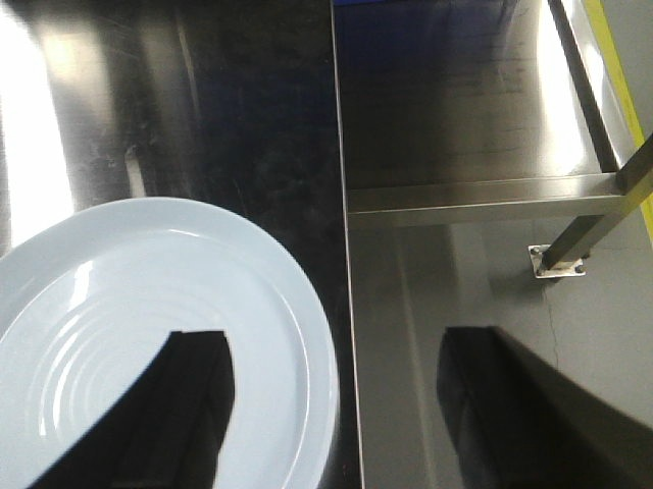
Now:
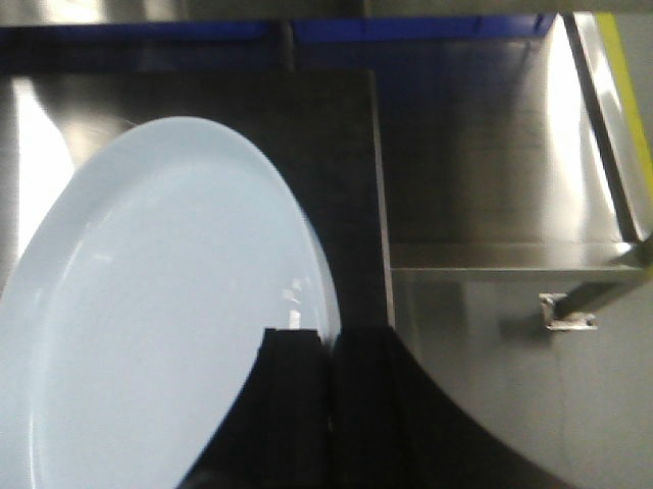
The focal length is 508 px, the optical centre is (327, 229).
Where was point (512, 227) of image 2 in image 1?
[495, 166]
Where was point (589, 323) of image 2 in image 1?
[578, 270]
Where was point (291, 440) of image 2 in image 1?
on the gripper
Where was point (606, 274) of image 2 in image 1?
[589, 203]
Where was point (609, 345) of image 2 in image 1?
[600, 295]
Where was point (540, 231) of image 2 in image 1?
[522, 169]
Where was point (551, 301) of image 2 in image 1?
[539, 251]
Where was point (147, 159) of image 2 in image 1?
out of view
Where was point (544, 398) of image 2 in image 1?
[538, 349]
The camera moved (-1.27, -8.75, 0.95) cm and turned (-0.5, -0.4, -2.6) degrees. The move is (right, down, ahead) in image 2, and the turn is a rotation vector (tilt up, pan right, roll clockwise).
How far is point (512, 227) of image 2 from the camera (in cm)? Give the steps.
In image 1: (495, 166)
Lens distortion: small
Without the rotation = (495, 166) rotated by (0.5, 0.4, 2.6) degrees = (502, 169)
Disparity in y = 169 - 227 = -58 px
Pixels from centre = 169 - 229 = -60 px
Depth = (focal length * move down - pixels from centre * move ahead) / disparity = (508 * (-8.75) - (-60) * 0.95) / (-58) = (-4445 - (-57)) / (-58) = -4388 / (-58) = 75.7 cm
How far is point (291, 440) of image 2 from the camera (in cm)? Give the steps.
In image 1: it moves with the camera, so can't triangulate
Depth by eye ≈ 8.1 cm
